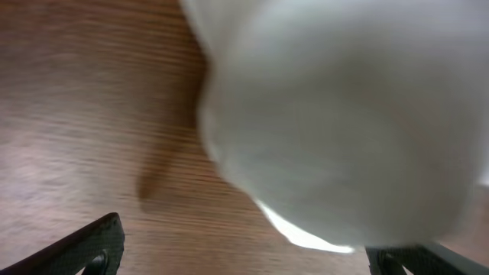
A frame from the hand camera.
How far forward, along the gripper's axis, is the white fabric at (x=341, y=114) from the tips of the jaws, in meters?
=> Roughly 0.014 m.
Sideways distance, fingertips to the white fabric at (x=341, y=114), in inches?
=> For the white fabric at (x=341, y=114): 1.4 in to the right.
